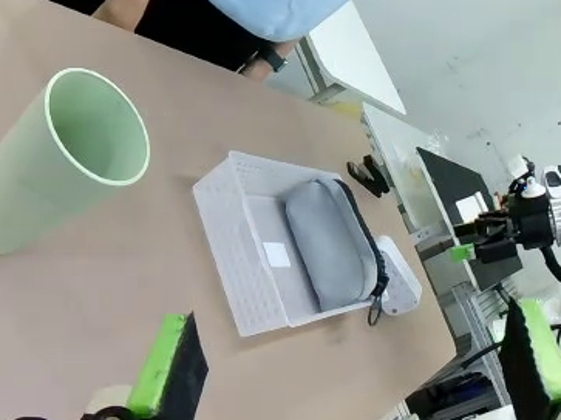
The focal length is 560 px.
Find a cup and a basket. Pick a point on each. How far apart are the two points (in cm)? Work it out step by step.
Cup: pixel (40, 162), depth: about 32.0 cm
Basket: pixel (240, 195), depth: about 62.1 cm
Gap in the image plane: about 9.8 cm
Depth gap = 62.1 - 32.0 = 30.1 cm
Straight-line distance = sqrt(gap in the image plane^2 + depth gap^2) = sqrt(9.8^2 + 30.1^2) = 31.7 cm
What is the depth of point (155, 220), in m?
0.590
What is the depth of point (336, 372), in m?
0.731
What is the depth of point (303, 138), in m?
1.015
